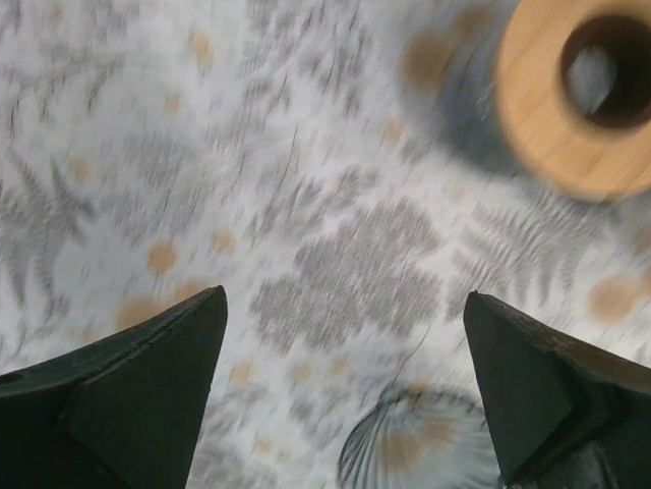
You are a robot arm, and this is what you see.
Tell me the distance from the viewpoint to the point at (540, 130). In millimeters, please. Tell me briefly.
The point at (540, 130) sits about 208 millimetres away.
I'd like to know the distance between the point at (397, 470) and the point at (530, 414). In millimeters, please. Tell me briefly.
About 302 millimetres.
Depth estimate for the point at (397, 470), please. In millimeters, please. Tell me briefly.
Looks like 357 millimetres.
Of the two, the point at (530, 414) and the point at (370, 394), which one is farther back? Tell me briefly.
It's the point at (370, 394).
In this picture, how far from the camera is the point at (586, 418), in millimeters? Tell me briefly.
The point at (586, 418) sits about 72 millimetres away.
